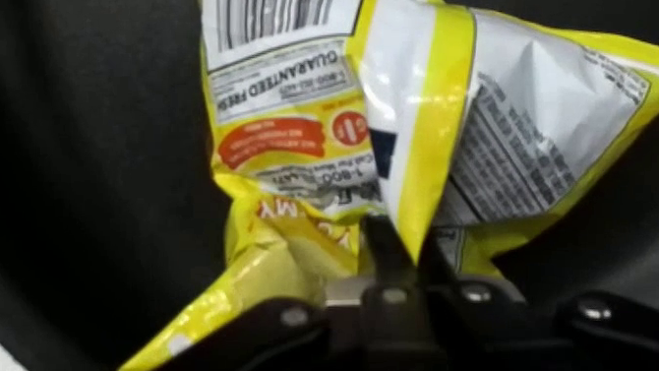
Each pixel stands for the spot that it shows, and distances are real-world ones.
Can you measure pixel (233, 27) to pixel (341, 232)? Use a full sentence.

A straight line from pixel (233, 27) to pixel (341, 232) would be 5.4 centimeters long.

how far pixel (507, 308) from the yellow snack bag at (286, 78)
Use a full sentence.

The distance from pixel (507, 308) to the yellow snack bag at (286, 78) is 7.1 centimeters.

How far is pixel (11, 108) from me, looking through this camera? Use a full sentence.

The range from the camera to pixel (11, 108) is 19.2 centimeters.

